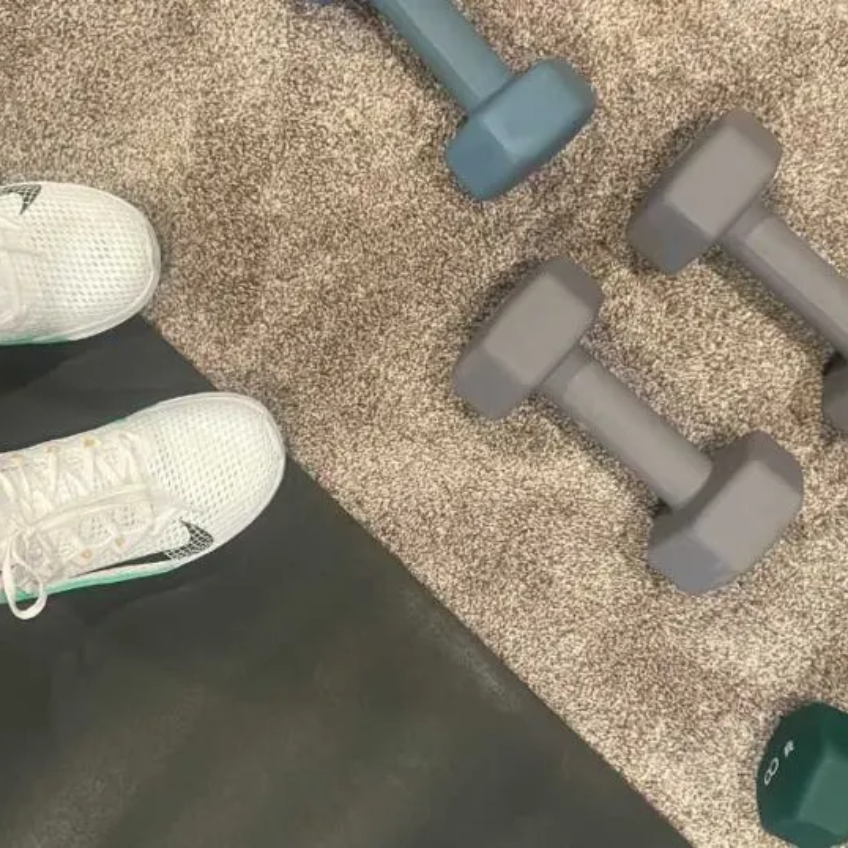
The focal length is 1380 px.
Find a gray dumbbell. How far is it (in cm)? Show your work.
Pixel: (631, 431)
Opposite edges: (498, 311), (766, 549)
Size in the image = sqrt((766 - 498)^2 + (549 - 311)^2) = 358 px
Real size: about 20.1 cm
Distance from the camera = focal length * real size / size in the image = 1380 * 20.1 / 358 = 77.5 cm
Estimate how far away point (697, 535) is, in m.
0.770
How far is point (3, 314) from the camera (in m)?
0.775
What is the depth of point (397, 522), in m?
0.836
